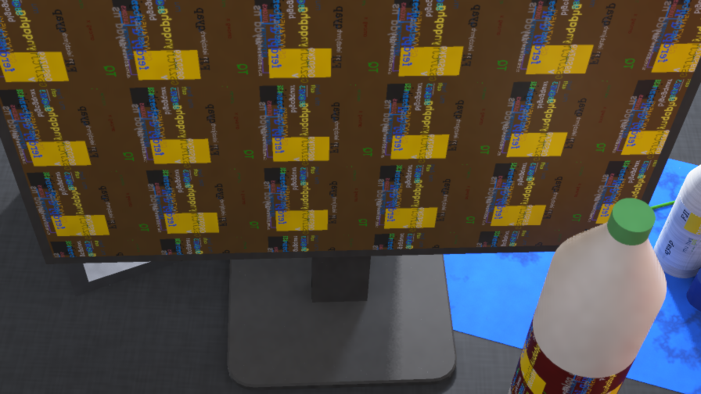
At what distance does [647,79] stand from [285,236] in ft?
1.10

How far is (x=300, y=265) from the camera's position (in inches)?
40.89

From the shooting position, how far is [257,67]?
0.74 metres

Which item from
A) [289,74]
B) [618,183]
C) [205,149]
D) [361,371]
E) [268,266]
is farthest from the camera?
[268,266]

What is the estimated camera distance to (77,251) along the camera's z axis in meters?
0.91

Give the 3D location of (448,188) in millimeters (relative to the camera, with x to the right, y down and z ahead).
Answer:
(83, -7, 863)

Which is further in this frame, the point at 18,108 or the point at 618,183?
the point at 618,183

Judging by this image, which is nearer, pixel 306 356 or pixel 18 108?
pixel 18 108

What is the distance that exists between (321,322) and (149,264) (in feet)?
0.61

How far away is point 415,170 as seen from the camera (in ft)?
2.76

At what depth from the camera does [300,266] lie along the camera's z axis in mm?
1037

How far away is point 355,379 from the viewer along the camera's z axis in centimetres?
96.0

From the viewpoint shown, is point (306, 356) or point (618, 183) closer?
point (618, 183)

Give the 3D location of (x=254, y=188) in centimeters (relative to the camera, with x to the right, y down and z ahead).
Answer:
(-8.0, -0.7, 84.9)

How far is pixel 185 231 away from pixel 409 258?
0.856 ft

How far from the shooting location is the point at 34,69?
2.394 feet

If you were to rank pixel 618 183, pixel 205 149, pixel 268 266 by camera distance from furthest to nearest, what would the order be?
pixel 268 266 > pixel 618 183 > pixel 205 149

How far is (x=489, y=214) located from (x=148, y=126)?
0.31m

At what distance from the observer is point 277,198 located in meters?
0.86

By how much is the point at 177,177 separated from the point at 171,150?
0.109ft

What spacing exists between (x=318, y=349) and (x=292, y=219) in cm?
15.9

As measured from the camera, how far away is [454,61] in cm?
74.4

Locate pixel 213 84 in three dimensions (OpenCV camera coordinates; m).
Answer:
(-0.101, -0.083, 0.751)
